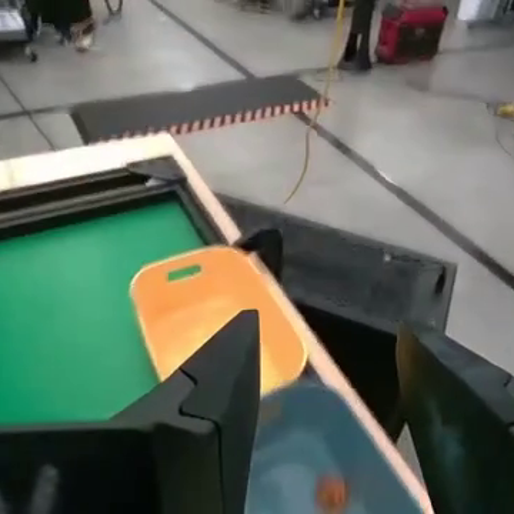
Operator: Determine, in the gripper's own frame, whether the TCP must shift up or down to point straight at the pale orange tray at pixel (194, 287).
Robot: down
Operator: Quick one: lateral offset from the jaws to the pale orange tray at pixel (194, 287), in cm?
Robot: left by 9.9 cm
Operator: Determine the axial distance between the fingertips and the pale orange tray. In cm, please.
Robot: 30.2 cm
